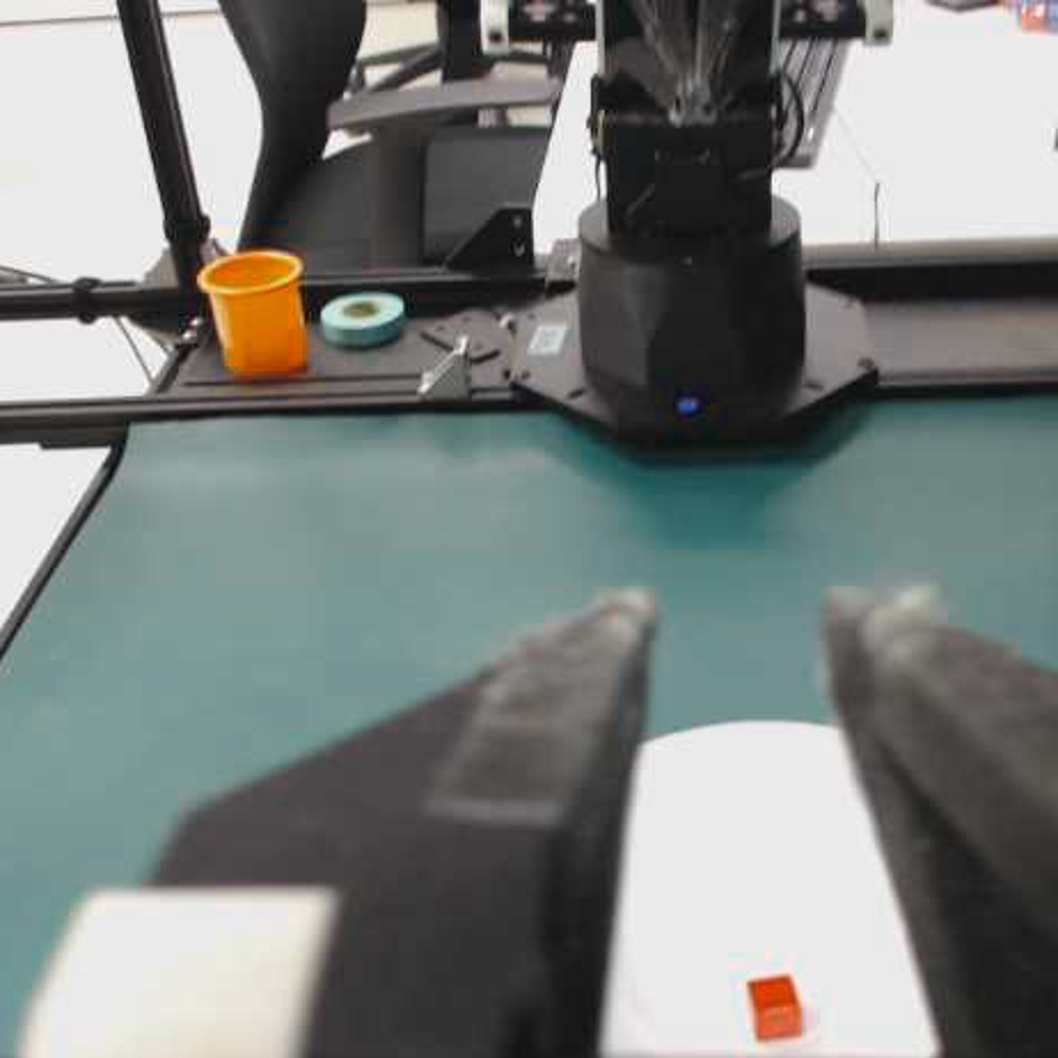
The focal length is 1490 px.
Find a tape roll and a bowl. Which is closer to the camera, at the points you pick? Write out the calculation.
Tape roll: pixel (362, 317), depth ≈ 88.6 cm
Bowl: pixel (724, 871), depth ≈ 48.7 cm
Depths: 48.7 < 88.6
Closer: bowl
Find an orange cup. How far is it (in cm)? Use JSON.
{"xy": [257, 310], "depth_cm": 81.2}
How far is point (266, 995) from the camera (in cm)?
7.3
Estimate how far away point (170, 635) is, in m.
0.636
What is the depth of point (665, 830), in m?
0.483
